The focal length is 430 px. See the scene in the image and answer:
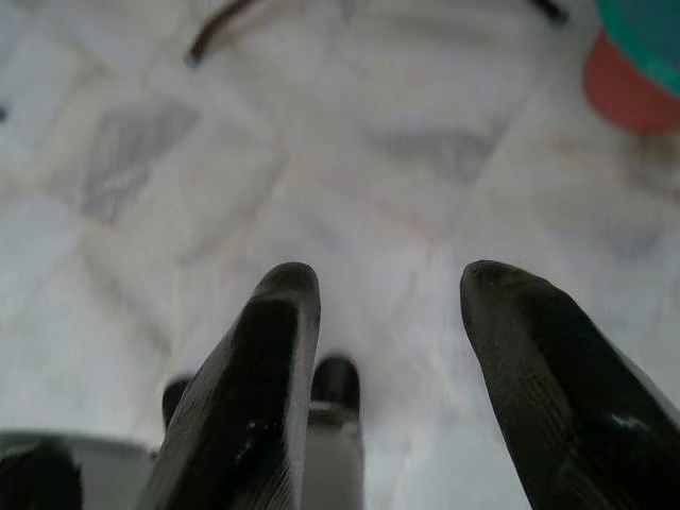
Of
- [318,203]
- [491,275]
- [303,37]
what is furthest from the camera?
[303,37]

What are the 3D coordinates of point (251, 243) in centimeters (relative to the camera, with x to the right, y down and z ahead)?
(-14.4, -1.7, 68.7)

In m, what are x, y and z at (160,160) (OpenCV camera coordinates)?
(-0.313, -0.163, 0.743)

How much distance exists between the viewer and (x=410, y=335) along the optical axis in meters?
0.64

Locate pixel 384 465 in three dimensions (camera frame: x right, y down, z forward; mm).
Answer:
(60, 298, 606)

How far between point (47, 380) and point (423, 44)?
86.3 centimetres

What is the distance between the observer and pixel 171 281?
0.69m

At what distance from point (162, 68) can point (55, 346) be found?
528 millimetres

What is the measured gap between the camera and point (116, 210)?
28.59 inches

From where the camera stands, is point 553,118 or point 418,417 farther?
point 553,118

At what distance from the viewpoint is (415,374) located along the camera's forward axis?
625mm

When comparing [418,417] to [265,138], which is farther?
[265,138]

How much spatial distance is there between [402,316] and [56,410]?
0.56 m

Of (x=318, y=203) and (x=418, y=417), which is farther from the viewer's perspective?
(x=318, y=203)

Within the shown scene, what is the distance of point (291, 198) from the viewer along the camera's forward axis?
696 millimetres

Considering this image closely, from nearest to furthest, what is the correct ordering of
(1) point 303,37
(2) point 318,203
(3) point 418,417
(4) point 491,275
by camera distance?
(4) point 491,275 → (3) point 418,417 → (2) point 318,203 → (1) point 303,37

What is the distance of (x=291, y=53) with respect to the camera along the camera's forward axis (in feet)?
2.57

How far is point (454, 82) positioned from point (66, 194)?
2.330 feet

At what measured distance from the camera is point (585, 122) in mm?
741

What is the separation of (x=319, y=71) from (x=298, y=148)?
16.2 cm

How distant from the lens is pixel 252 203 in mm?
701

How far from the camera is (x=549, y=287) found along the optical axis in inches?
3.04

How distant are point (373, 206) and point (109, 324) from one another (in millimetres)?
461
